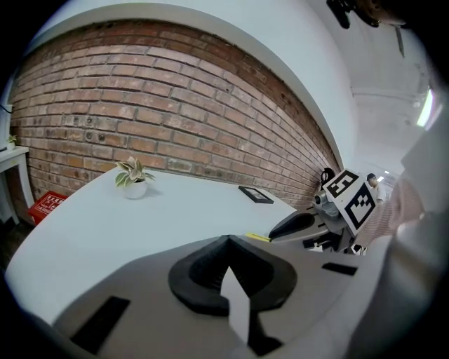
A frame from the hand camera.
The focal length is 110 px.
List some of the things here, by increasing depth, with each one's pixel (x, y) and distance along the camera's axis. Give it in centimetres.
potted plant: [132, 181], 16.9 cm
black picture frame: [247, 191], 48.1 cm

